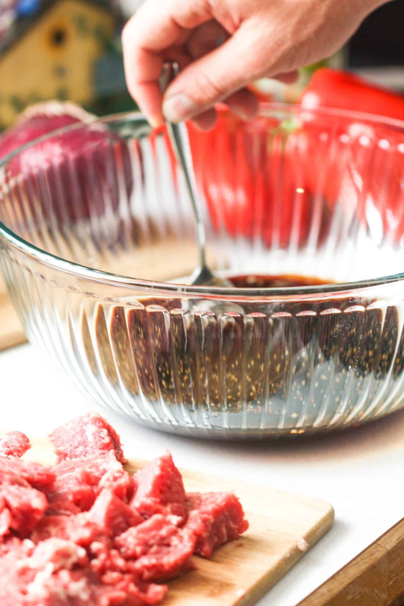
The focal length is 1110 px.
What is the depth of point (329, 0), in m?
0.513
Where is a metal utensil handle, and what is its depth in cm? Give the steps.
Location: (184, 160)
Opposite edges: (166, 64), (204, 266)
Span in pixels = √((204 - 166)² + (266 - 64)²) = 206 px
True span ≈ 11.5 cm
Depth = focal length · true span / span in pixels = 1110 · 11.5 / 206 = 62.0 cm
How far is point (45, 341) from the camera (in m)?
0.510
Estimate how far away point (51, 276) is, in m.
0.479
